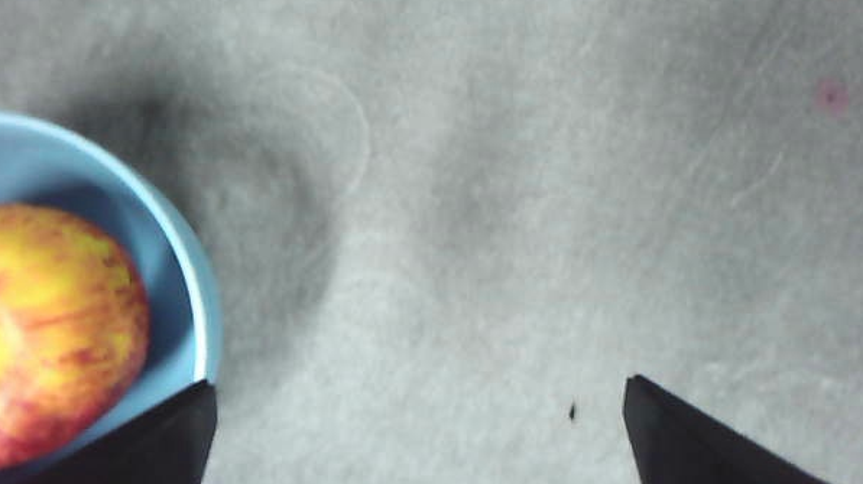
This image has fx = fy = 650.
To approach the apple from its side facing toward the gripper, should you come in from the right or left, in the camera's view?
right
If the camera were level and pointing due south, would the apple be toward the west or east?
east
